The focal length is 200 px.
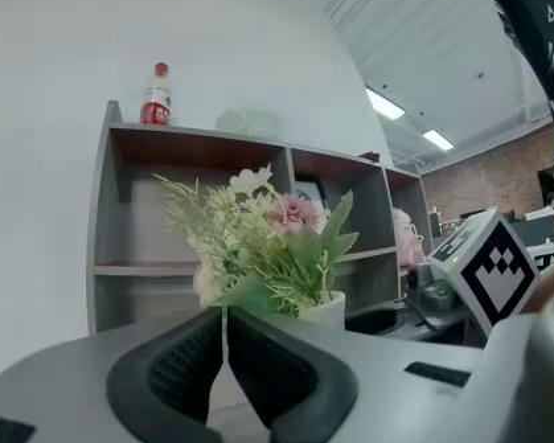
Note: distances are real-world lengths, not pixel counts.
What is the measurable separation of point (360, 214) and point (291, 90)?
47.8 centimetres

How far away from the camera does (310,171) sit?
20.25 inches

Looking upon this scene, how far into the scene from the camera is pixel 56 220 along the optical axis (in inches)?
9.45

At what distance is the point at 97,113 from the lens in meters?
0.303

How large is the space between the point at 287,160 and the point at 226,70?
0.411 m

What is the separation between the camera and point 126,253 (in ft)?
1.032

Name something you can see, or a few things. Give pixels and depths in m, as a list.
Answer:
- red bottle [154, 94]: 0.328 m

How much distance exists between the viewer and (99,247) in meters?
0.200

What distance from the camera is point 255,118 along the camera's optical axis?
0.407 metres

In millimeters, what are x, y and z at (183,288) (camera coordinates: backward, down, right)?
(-355, 138, -180)

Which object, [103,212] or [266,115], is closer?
[103,212]

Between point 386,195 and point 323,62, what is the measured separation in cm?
71.7

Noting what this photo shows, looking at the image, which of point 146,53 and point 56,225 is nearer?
point 56,225

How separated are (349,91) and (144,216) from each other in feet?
3.292

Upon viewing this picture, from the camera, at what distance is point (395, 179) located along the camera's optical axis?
0.665 meters

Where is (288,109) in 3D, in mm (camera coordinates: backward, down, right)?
(-607, -365, 51)

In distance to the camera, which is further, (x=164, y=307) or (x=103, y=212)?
(x=164, y=307)

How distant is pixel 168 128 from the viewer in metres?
0.267
